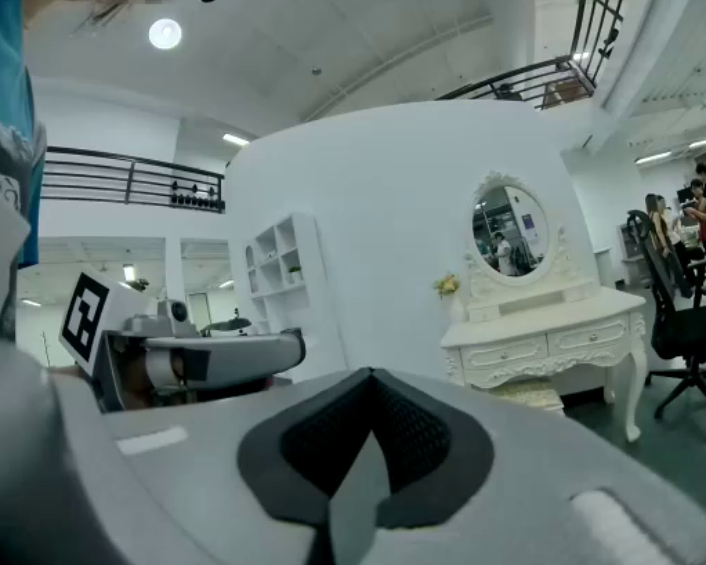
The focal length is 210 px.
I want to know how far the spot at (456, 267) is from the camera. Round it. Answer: 1.2 metres
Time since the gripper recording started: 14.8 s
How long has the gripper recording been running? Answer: It has been running for 14.8 seconds.
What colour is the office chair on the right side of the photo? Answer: The office chair is black.
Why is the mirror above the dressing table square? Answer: It isn't square; it's oval.
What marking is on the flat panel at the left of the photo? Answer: It has a black and white square marker pattern, like a printed tag.
